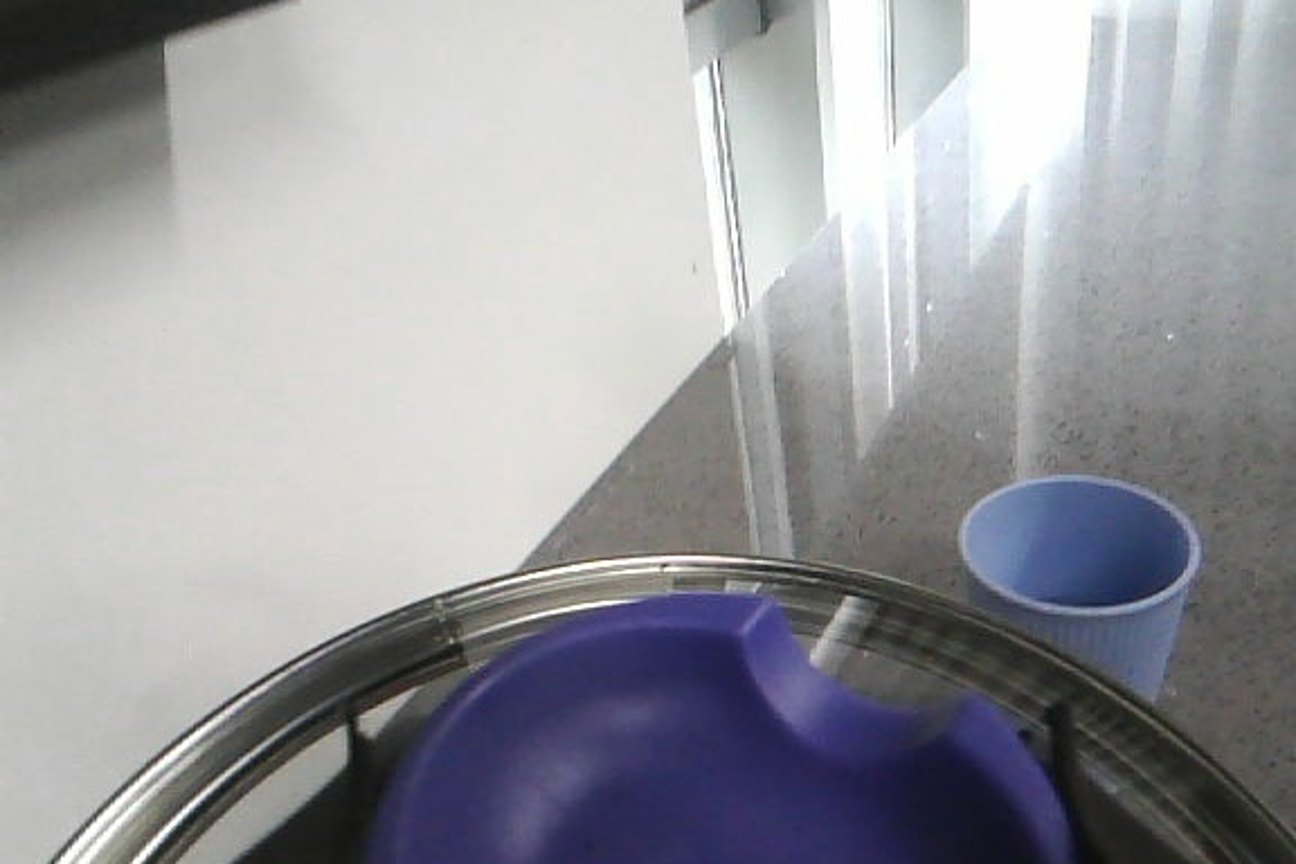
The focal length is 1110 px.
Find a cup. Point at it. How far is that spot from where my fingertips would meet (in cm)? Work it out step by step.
Where the fingertips would meet: pixel (717, 804), depth ≈ 11.6 cm
Cup: pixel (1087, 561), depth ≈ 42.1 cm
Ahead = object depth - fingertip depth = 42.1 - 11.6 = 30.5 cm
Right of the fingertips ≈ 13.9 cm
Down from the fingertips ≈ -0.6 cm
Straight-line distance = √(ahead² + right² + down²) = √(30.5² + 13.9² + (-0.6)²) = 33.5 cm
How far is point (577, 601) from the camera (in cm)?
19.6
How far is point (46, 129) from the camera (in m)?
0.332
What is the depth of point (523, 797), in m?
0.102
